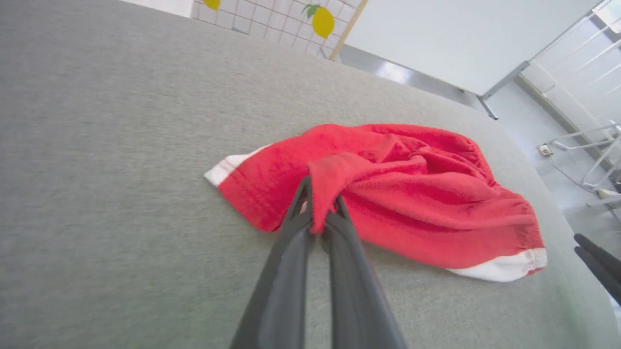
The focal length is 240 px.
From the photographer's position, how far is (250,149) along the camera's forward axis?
18.3cm

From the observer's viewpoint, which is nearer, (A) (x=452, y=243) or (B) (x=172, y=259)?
(B) (x=172, y=259)

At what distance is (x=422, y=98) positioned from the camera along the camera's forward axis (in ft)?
1.335

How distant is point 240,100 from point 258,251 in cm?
13.0

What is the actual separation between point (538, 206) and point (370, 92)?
35.4 centimetres

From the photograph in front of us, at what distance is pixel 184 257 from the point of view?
0.423 feet

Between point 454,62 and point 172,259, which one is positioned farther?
point 454,62

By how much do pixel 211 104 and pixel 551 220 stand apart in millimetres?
555

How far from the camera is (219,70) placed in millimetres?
218

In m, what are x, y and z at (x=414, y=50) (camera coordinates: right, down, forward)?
(0.496, -0.543, 1.106)

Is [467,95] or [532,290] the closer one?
[532,290]

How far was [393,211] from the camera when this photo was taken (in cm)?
18.7

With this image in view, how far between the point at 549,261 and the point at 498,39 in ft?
4.125

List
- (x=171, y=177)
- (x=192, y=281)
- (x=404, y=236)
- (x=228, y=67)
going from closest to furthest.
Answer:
1. (x=192, y=281)
2. (x=171, y=177)
3. (x=404, y=236)
4. (x=228, y=67)

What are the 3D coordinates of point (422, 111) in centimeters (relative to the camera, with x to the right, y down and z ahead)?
(17.5, -8.3, 36.5)

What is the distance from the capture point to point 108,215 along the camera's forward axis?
12.3 centimetres

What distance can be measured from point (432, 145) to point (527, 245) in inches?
5.87

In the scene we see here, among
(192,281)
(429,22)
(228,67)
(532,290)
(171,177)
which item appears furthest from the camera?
(429,22)

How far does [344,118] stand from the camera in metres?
0.258

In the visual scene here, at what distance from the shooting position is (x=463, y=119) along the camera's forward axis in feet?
1.422

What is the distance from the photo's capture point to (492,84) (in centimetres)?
139.6

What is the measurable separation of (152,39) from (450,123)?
1.371 ft

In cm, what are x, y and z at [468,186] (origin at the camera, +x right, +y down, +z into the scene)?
(14.6, 2.0, 21.5)
